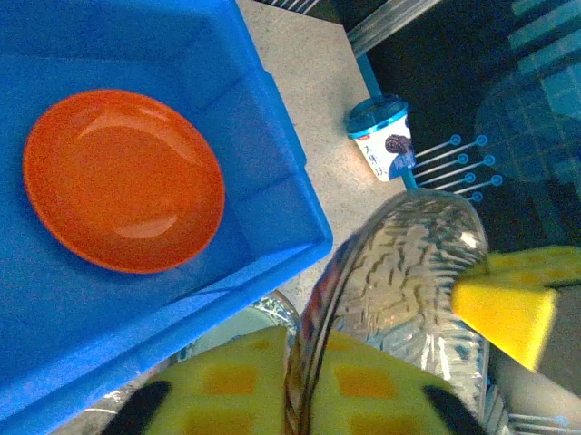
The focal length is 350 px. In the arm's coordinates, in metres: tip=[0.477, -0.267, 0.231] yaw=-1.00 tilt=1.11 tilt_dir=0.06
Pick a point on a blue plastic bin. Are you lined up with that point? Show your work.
Blue plastic bin: pixel (83, 326)
Going straight down, the gripper lands at: (128, 357)
Gap right in the picture: about -0.001 m
Gap up in the picture: about 0.022 m
Picture right, in the arm's axes = (cos(yaw), sin(yaw)) = (cos(-1.00), sin(-1.00)) = (0.540, -0.841)
Picture up, in the arm's axes = (-sin(yaw), cos(yaw)) = (0.841, 0.540)
Move = gap right * picture right + gap up * picture up = -0.001 * (0.540, -0.841) + 0.022 * (0.841, 0.540) = (0.018, 0.013) m
Target = tip + move = (0.477, -0.267) + (0.018, 0.013) = (0.495, -0.254) m
Distance to move = sqrt(0.018^2 + 0.013^2) = 0.022 m
Lined up (within 0.02 m)? 0.022 >= 0.02, so no
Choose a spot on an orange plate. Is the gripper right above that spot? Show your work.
Orange plate: pixel (123, 181)
Going straight down, the gripper lands at: (128, 357)
Gap right in the picture: about 0.001 m
Gap up in the picture: about 0.133 m
Picture right, in the arm's axes = (cos(yaw), sin(yaw)) = (cos(-1.00), sin(-1.00)) = (0.540, -0.841)
Picture up, in the arm's axes = (-sin(yaw), cos(yaw)) = (0.841, 0.540)
Move = gap right * picture right + gap up * picture up = 0.001 * (0.540, -0.841) + 0.133 * (0.841, 0.540) = (0.112, 0.071) m
Target = tip + move = (0.477, -0.267) + (0.112, 0.071) = (0.589, -0.196) m
Distance to move = sqrt(0.112^2 + 0.071^2) = 0.133 m
Lined up (within 0.02 m)? 0.133 >= 0.02, so no
